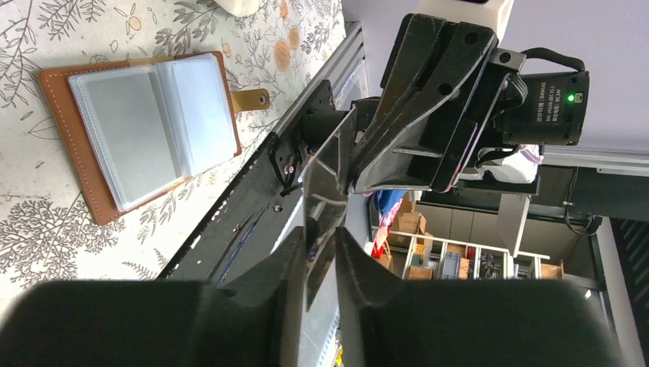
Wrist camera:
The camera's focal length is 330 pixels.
Give me the depth of the surface at <238, 131>.
[A] 19.5 centimeters [B] 35.9 centimeters
Answer:
B
Next, the distance between the surface at <53, 42> and the surface at <298, 212>.
[A] 35.4 centimeters [B] 20.9 centimeters
Answer:
A
please estimate depth for the surface at <53, 42>
[A] 81.5 centimeters [B] 39.7 centimeters [C] 19.3 centimeters [D] 167.4 centimeters
Answer:
C
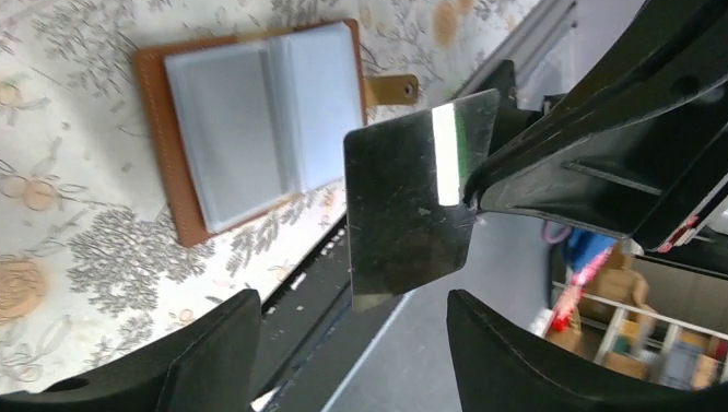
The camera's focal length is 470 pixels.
Give me the depth of the surface at <521, 7>.
[A] 52.4 centimeters [B] 76.8 centimeters
Answer:
A
Next, the distance between the surface at <388, 171> and the surface at <234, 80>.
[A] 27.3 centimeters [B] 13.8 centimeters
Answer:
B
please estimate depth for the surface at <234, 80>
[A] 35.7 centimeters [B] 25.2 centimeters
Answer:
B
